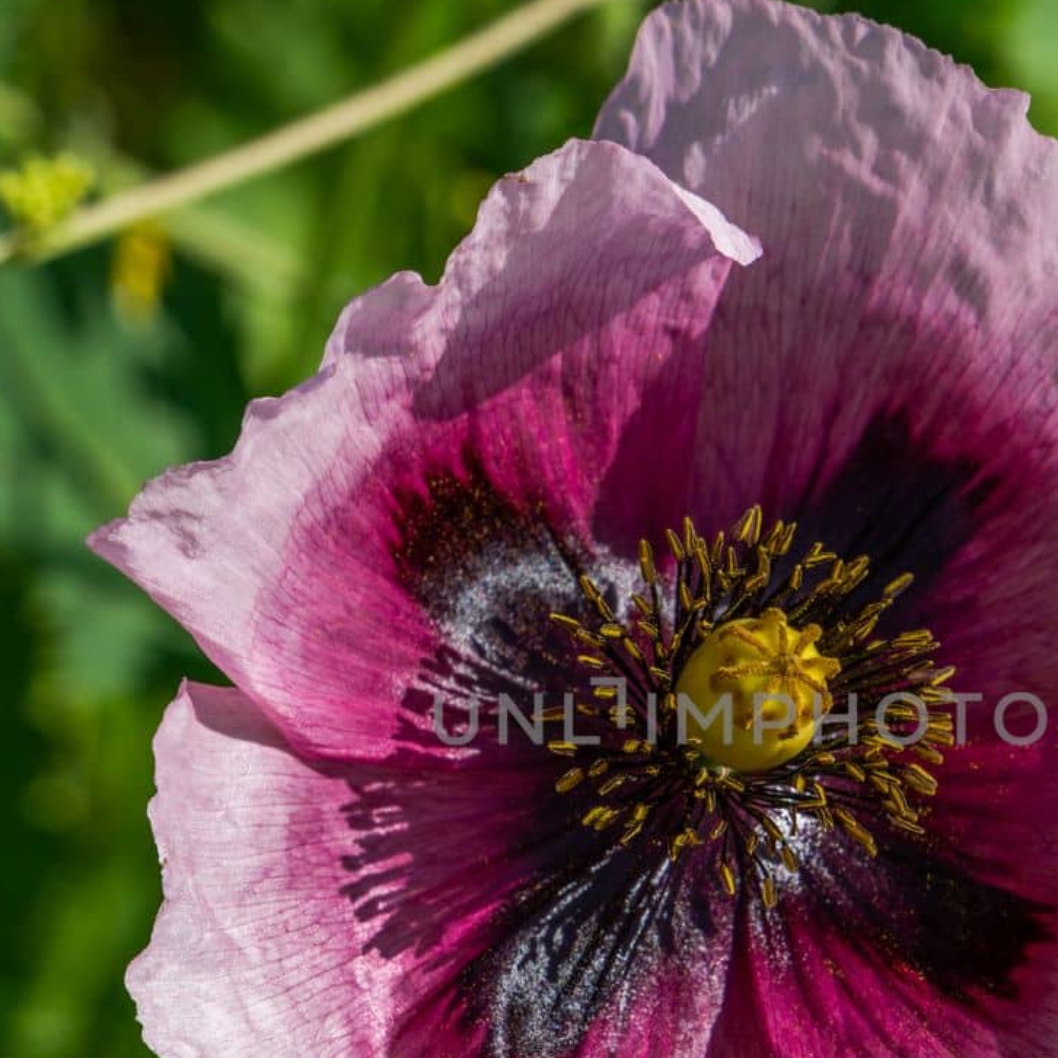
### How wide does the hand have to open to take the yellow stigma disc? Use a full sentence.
Width-wise, the yellow stigma disc comes in at 1.0 cm.

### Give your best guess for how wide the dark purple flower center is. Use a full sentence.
The physical width of the dark purple flower center comes out to 2.7 cm.

